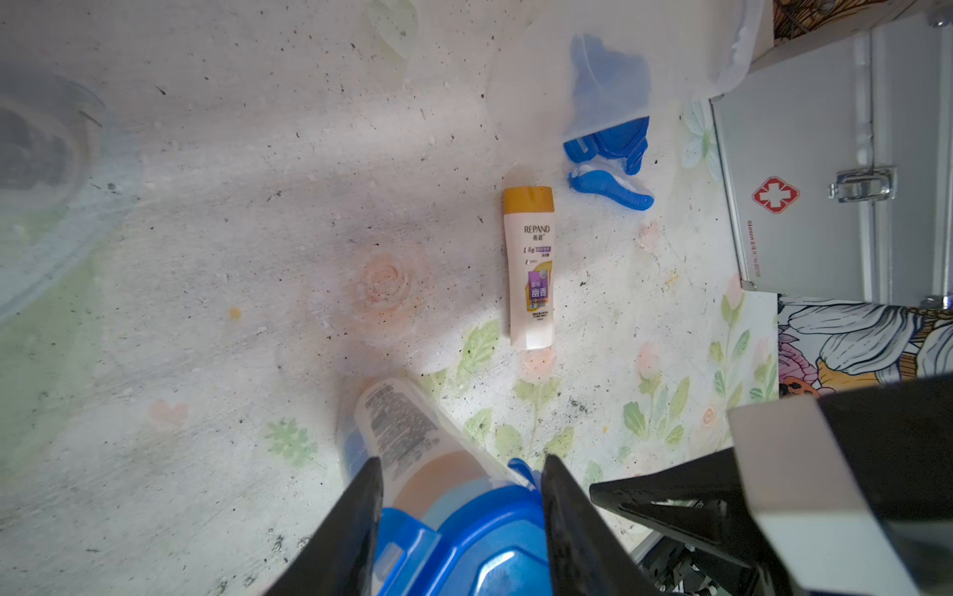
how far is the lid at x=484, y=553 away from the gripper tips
approx. 3.1 centimetres
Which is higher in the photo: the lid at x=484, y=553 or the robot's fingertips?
the robot's fingertips
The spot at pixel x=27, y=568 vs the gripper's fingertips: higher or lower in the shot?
lower
